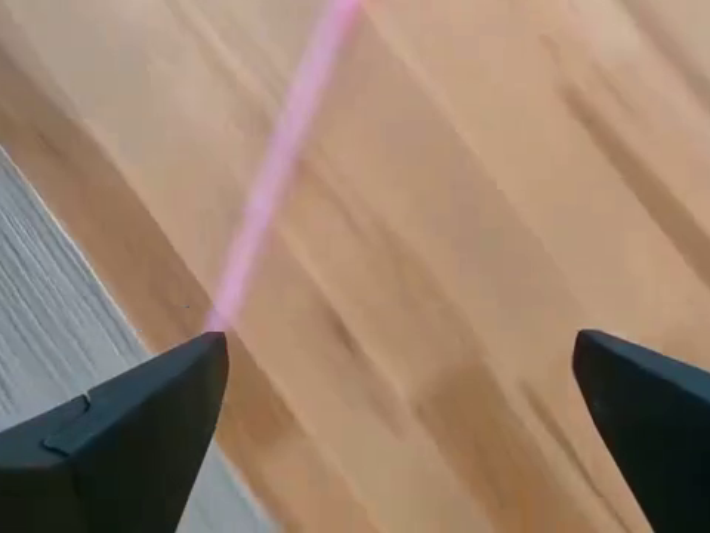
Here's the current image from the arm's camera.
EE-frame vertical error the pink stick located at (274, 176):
0.019 metres up
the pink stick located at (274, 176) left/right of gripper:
left
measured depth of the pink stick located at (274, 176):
0.215 metres
